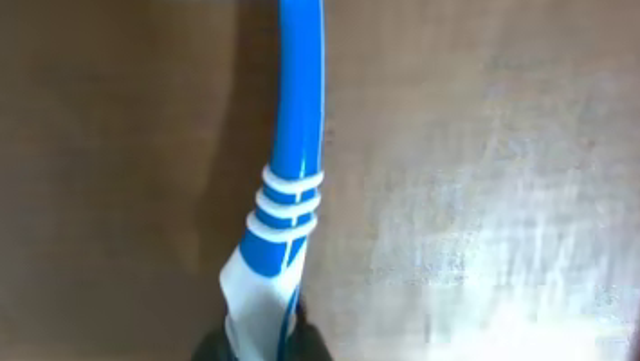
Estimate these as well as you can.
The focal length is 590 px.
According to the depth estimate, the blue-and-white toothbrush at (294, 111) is 7.8 centimetres from the camera.
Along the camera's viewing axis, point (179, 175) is 8.5 centimetres out.
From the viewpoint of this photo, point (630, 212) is 9.8 centimetres away.
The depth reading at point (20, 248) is 8.5 centimetres.
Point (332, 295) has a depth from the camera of 9.6 centimetres.
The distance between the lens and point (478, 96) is 8.8 centimetres.
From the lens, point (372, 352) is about 10.0 centimetres away.
